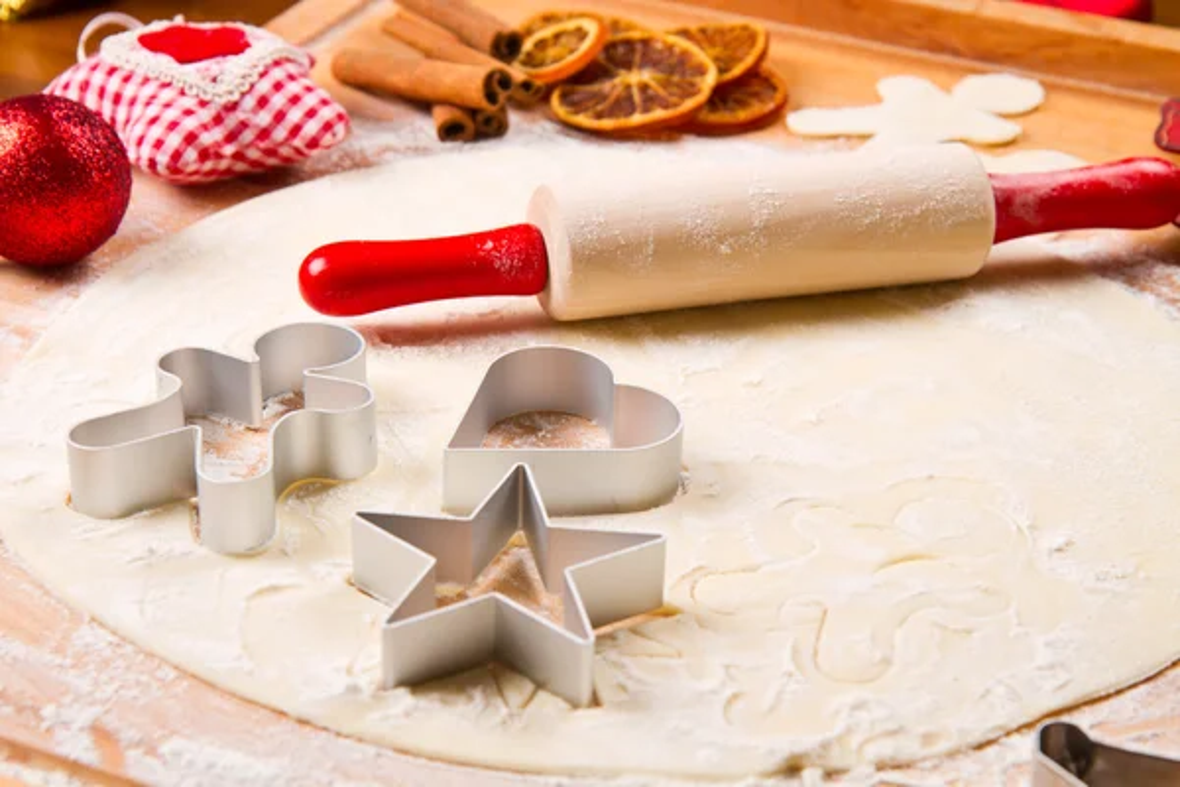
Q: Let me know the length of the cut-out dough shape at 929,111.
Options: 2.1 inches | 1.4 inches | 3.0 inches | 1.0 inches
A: 3.0 inches
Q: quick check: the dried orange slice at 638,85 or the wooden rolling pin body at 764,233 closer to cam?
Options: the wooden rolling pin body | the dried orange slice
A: the wooden rolling pin body
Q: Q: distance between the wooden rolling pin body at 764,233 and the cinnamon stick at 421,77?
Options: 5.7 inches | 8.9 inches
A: 5.7 inches
